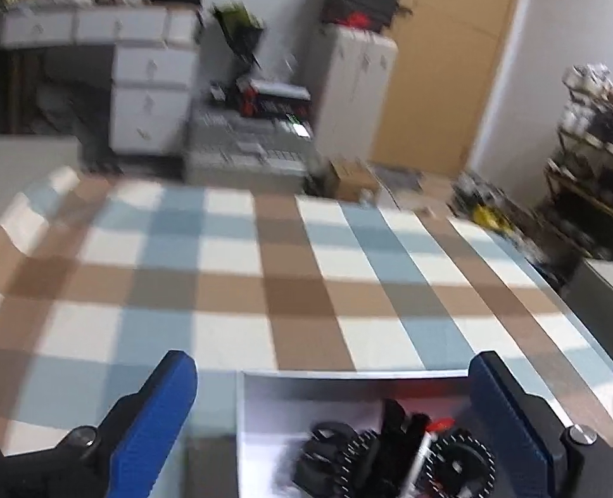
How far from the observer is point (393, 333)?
0.349 m

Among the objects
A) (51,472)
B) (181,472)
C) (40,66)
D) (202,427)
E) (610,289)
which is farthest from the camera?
(40,66)

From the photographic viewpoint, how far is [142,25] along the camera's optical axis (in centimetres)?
125.4

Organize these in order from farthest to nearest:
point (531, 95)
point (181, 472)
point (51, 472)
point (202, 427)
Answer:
point (531, 95) → point (202, 427) → point (181, 472) → point (51, 472)

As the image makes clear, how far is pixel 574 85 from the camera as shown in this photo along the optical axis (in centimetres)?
131.2

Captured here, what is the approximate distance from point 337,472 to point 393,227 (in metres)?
0.409

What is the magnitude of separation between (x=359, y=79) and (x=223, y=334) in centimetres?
147.0

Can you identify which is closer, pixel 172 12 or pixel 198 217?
pixel 198 217

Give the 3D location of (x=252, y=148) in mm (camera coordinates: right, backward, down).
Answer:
(-199, -1397, -368)

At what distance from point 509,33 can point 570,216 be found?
1325 millimetres

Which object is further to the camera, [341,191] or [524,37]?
[524,37]

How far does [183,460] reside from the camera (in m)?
0.205

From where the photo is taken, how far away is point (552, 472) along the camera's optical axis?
0.058 m

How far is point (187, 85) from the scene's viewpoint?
4.766 ft

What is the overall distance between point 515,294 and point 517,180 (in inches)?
75.87

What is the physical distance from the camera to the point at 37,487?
53mm

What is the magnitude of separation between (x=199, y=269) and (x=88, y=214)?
6.69 inches

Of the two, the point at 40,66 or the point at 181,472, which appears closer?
the point at 181,472

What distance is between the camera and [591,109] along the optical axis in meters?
1.230

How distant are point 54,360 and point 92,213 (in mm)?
224

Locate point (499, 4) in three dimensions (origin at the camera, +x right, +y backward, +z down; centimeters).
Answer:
(116.8, -185.1, -152.9)

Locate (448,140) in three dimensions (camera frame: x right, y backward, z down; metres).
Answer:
(0.903, -2.319, -0.702)

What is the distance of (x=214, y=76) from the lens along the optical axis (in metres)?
1.799
